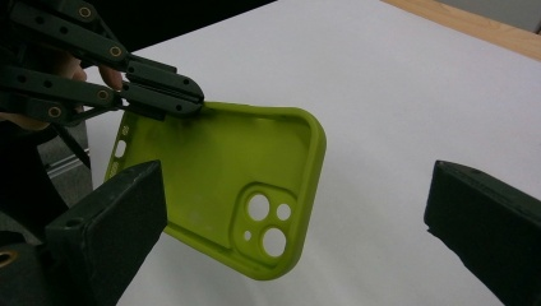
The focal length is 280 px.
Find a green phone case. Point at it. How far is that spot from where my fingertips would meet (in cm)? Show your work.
Where the fingertips would meet: pixel (291, 168), depth ≈ 11.2 cm
Green phone case: pixel (241, 153), depth ≈ 14.2 cm
Forward = object depth − fingertip depth = 14.2 − 11.2 = 3.0 cm
Right of the fingertips ≈ -2.3 cm
Down from the fingertips ≈ -0.6 cm
Total distance = √(forward² + right² + down²) = √(3.0² + (-2.3)² + (-0.6)²) = 3.8 cm
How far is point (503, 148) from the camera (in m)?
0.248
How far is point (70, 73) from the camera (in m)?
0.170
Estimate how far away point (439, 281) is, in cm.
18.7
